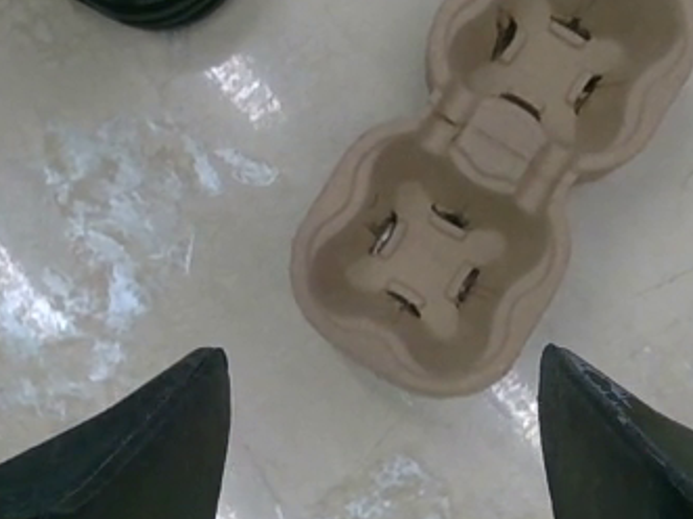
If you measured from the camera, would the surface at 601,499 or the surface at 34,80 be closer? The surface at 601,499.
Work out how far the surface at 633,38 is from the camera's viewpoint. Answer in centimetres. 37.4 cm.
Find the depth of the surface at 239,199. Answer in centimetres. 41.3 cm.
Along the viewing direction, how far away is the surface at 589,47? Answer in centimetres. 38.5 cm.
